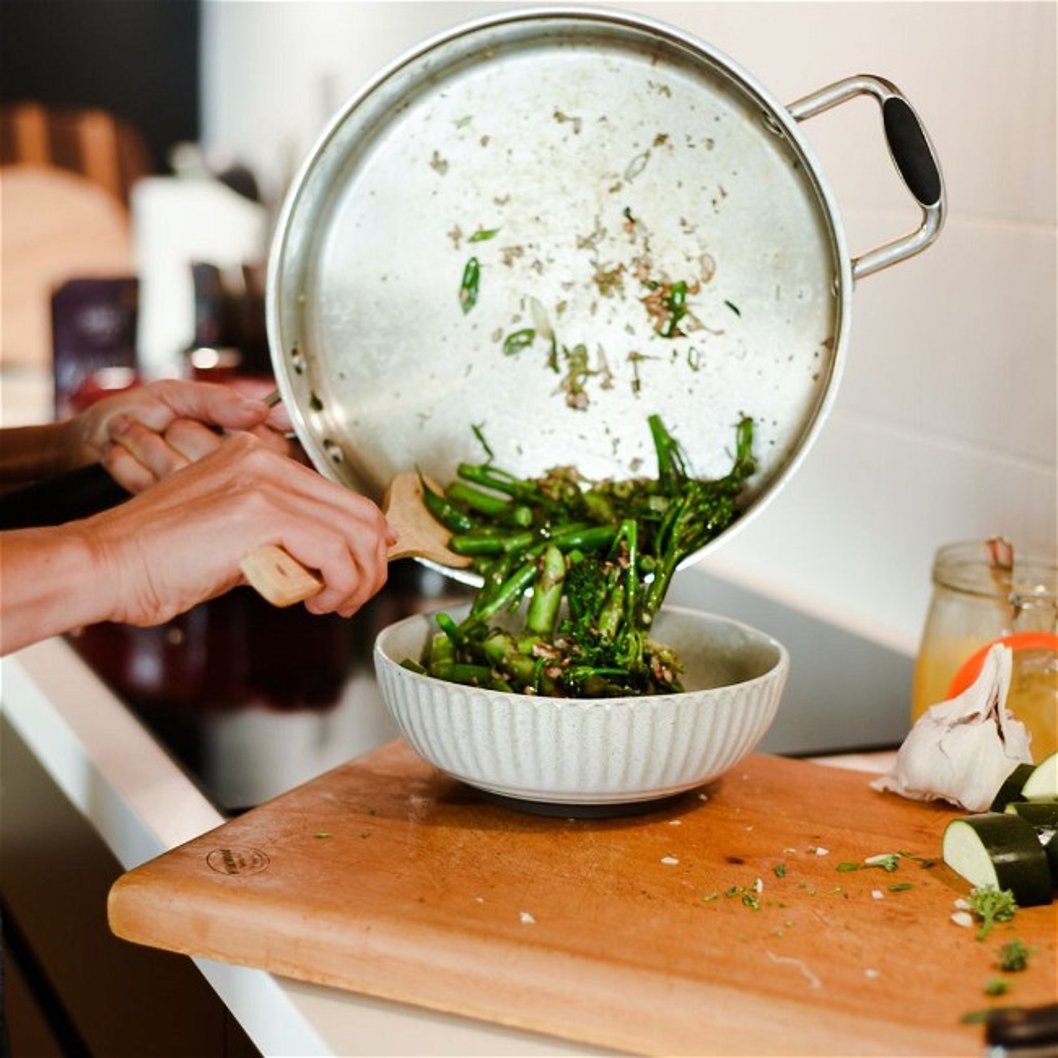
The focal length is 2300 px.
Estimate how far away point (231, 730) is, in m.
1.233
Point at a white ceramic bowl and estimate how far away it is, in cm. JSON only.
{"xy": [599, 725], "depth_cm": 100.0}
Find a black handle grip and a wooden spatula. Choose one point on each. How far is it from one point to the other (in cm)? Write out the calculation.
Black handle grip: at (912, 152), depth ≈ 107.4 cm
Wooden spatula: at (407, 546), depth ≈ 110.5 cm
Offset across the image ≈ 30.1 cm
Depth offset = 110.5 - 107.4 = 3.1 cm
Straight-line distance = √(offset across the image² + depth offset²) = √(30.1² + 3.1²) = 30.3 cm
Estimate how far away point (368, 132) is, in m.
1.152
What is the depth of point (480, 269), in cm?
117.7
